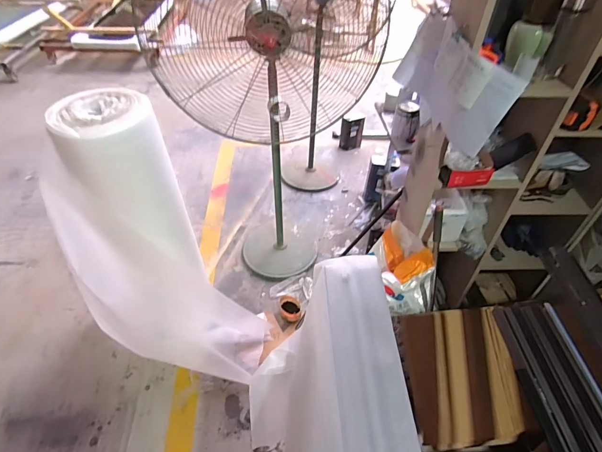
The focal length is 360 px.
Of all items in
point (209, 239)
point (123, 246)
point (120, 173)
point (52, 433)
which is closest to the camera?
point (120, 173)

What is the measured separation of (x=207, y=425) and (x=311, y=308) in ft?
3.284

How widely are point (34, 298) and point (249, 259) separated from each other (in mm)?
1141

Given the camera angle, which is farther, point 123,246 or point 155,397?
point 155,397

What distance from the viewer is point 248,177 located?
2734mm

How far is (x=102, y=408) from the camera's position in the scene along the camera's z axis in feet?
4.991

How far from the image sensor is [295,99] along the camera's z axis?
143.5cm

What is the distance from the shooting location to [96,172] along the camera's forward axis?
42.03 inches

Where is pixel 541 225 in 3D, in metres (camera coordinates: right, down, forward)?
(1.009, -0.002, 1.472)

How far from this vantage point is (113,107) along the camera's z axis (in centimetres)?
103.9

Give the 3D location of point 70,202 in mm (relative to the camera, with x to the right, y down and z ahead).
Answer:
(-734, -71, 1204)

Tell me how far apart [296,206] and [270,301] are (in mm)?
767

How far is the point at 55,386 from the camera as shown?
5.180 ft

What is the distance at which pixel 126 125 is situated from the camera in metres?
1.021

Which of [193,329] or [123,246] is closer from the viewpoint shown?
[123,246]

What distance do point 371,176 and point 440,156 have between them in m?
1.312

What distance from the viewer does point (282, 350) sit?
2.731 feet

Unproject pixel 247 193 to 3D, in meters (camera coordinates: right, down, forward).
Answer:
(-0.375, -0.222, 2.588)

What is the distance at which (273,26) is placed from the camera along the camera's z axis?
3.980 ft

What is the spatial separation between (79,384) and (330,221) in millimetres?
1541

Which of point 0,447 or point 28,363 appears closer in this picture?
point 0,447

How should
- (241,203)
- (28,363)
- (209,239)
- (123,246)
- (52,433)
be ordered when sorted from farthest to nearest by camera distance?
(241,203) → (209,239) → (28,363) → (52,433) → (123,246)

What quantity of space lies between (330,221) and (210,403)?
126.9 centimetres
